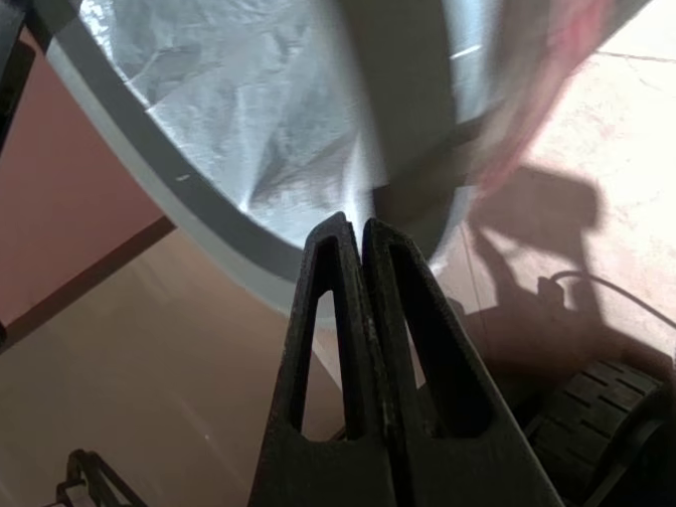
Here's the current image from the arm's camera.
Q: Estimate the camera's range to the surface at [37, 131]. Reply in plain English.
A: The camera is separated from the surface at [37, 131] by 663 millimeters.
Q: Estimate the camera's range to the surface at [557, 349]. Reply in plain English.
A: The camera is separated from the surface at [557, 349] by 654 millimeters.
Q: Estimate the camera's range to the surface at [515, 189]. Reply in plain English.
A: The camera is separated from the surface at [515, 189] by 559 millimeters.
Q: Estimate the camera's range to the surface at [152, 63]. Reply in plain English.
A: The camera is separated from the surface at [152, 63] by 265 millimeters.
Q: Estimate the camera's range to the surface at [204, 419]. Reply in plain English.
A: The camera is separated from the surface at [204, 419] by 1343 millimeters.
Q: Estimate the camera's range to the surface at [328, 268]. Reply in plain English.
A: The camera is separated from the surface at [328, 268] by 116 millimeters.
